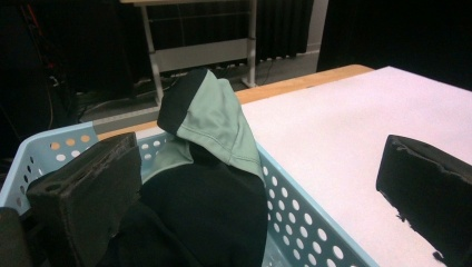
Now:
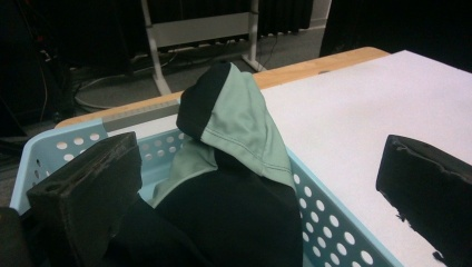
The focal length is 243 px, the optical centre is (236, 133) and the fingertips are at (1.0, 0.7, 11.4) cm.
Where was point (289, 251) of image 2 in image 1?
[253, 232]
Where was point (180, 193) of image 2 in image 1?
[157, 181]
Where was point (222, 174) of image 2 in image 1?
[196, 166]
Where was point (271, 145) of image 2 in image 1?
[241, 139]
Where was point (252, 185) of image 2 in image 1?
[222, 174]
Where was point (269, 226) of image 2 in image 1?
[234, 208]
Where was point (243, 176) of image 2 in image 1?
[215, 167]
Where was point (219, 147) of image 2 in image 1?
[192, 139]
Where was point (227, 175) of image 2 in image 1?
[201, 166]
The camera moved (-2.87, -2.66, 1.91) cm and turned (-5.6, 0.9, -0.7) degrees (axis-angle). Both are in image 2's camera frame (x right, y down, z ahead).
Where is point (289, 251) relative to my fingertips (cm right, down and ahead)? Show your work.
Same point in image 1: (253, 232)
Lens distortion: small
With the camera's turn undone = (253, 232) rotated by (5.6, -0.9, 0.7) degrees = (248, 205)
Disparity in y = 205 - 251 = -46 px
Pixels from centre = 205 - 133 = 72 px
Depth = (focal length * move down - pixels from centre * move ahead) / disparity = (243 * (-2.66) - 72 * 1.91) / (-46) = (-646.38 - 137.52) / (-46) = -783.9 / (-46) = 17.0 cm
Right of the camera = (x - centre x) * depth / focal length = (289 - 236) * 17.0 / 243 = 3.7 cm
Down from the camera = (y - centre y) * depth / focal length = (251 - 133) * 17.0 / 243 = 8.3 cm
From the fingertips = (right, down, depth) - fingertips = (3.7, 8.3, 17.0) - (1.0, 0.7, 11.4) = (2.7, 7.6, 5.6) cm
Between the fingers? no
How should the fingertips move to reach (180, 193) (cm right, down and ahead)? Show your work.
Same point in image 1: (157, 181)
Lens distortion: small
With the camera's turn undone = (157, 181) rotated by (5.6, -0.9, 0.7) degrees = (153, 156)
Disparity in y = 156 - 193 = -37 px
Pixels from centre = 156 - 133 = 23 px
Depth = (focal length * move down - pixels from centre * move ahead) / disparity = (243 * (-2.66) - 23 * 1.91) / (-37) = (-646.38 - 43.93) / (-37) = -690.31 / (-37) = 18.7 cm
Right of the camera = (x - centre x) * depth / focal length = (180 - 236) * 18.7 / 243 = -4.3 cm
Down from the camera = (y - centre y) * depth / focal length = (193 - 133) * 18.7 / 243 = 4.6 cm
From the fingertips = (right, down, depth) - fingertips = (-4.3, 4.6, 18.7) - (1.0, 0.7, 11.4) = (-5.3, 3.9, 7.3) cm
Between the fingers? no
